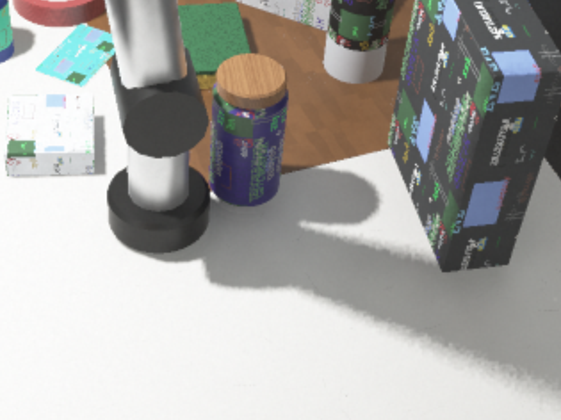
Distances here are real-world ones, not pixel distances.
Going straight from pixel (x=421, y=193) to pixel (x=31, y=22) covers 45 cm.
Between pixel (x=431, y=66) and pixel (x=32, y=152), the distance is 35 cm.
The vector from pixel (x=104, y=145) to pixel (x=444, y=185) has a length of 31 cm.
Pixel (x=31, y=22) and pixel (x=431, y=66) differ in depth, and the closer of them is pixel (x=431, y=66).
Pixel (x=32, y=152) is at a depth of 94 cm.
